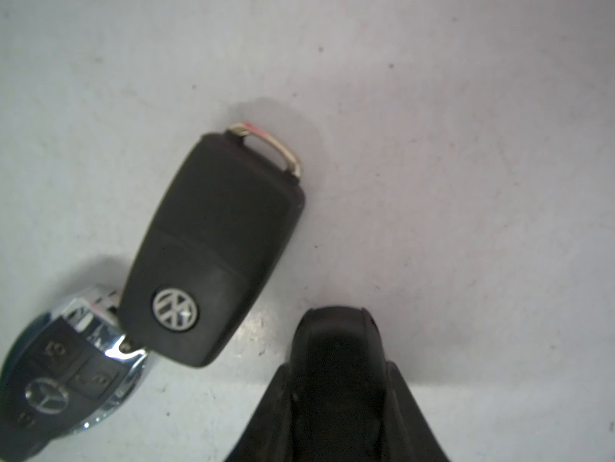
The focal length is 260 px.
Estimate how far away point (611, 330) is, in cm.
9.1
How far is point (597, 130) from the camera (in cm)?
7.7
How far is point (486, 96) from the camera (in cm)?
7.5
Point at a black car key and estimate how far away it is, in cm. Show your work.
Position in the image: (230, 207)
Endpoints: (154, 350), (271, 135)
Size in the image = sqrt((271 - 154)**2 + (350 - 135)**2) = 245 px
Actual size ~ 6.8 cm
Depth = focal length * actual size / size in the image = 260 * 6.8 / 245 = 7.2 cm
